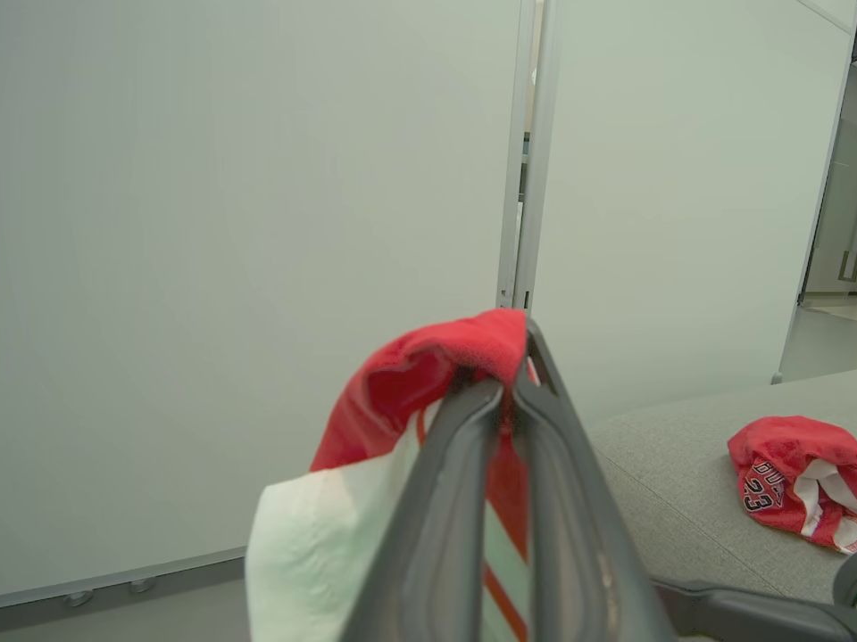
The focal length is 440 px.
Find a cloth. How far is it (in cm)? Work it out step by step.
Position in the image: (815, 484)
Opposite edges: (790, 530), (830, 425)
Size in the image = √((830 - 790)² + (530 - 425)²) = 112 px
Real size ≈ 11.6 cm
Distance = focal length · real size / size in the image = 440 · 11.6 / 112 = 45.6 cm
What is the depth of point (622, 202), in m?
0.906
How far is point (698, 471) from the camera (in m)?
0.541
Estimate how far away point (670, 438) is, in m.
0.612
